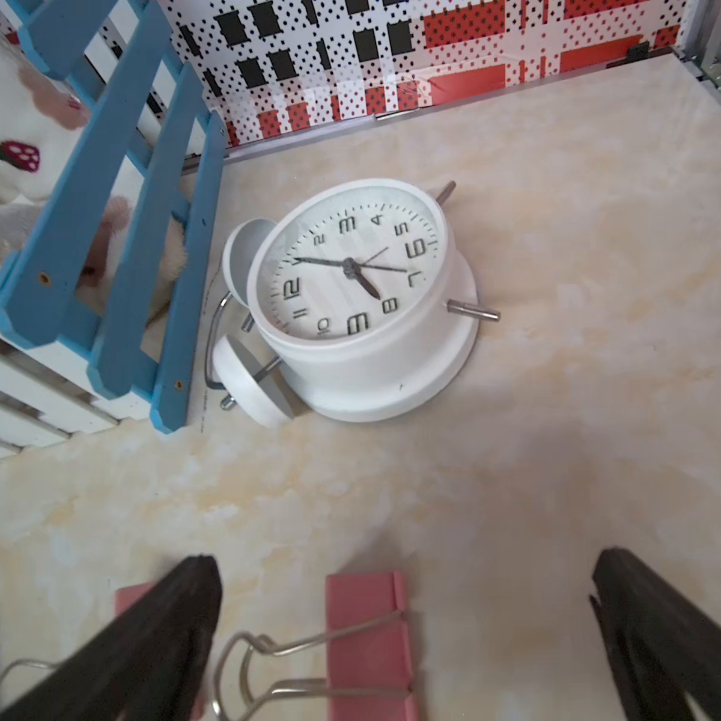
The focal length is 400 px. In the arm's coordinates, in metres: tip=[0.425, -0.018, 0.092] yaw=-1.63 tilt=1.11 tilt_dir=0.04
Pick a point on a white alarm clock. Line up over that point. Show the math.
White alarm clock: pixel (355, 286)
Spot straight below the gripper: (440, 620)
Offset right in the image ≈ -0.028 m
Offset up in the image ≈ 0.121 m
Image right, in the arm's axes = (cos(yaw), sin(yaw)) = (cos(-1.63), sin(-1.63)) = (-0.059, -0.998)
Image up, in the arm's axes = (-sin(yaw), cos(yaw)) = (0.998, -0.059)
Move = offset right × image right + offset up × image up = -0.028 × (-0.059, -0.998) + 0.121 × (0.998, -0.059) = (0.122, 0.021) m
Goal = tip + move = (0.425, -0.018) + (0.122, 0.021) = (0.547, 0.003) m
Distance to move = √(0.122² + 0.021²) = 0.124 m
Already lined up (within 0.02 m)? 0.124 ≥ 0.02, so no
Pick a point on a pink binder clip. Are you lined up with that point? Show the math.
Pink binder clip: pixel (368, 684)
Spot straight below the gripper: (440, 620)
Offset right in the image ≈ -0.026 m
Offset up in the image ≈ -0.019 m
Image right, in the arm's axes = (cos(yaw), sin(yaw)) = (cos(-1.63), sin(-1.63)) = (-0.059, -0.998)
Image up, in the arm's axes = (-sin(yaw), cos(yaw)) = (0.998, -0.059)
Move = offset right × image right + offset up × image up = -0.026 × (-0.059, -0.998) + (-0.019) × (0.998, -0.059) = (-0.017, 0.027) m
Goal = tip + move = (0.425, -0.018) + (-0.017, 0.027) = (0.408, 0.009) m
Distance to move = √((-0.017)² + 0.027²) = 0.032 m
Lined up (within 0.02 m)? 0.032 ≥ 0.02, so no
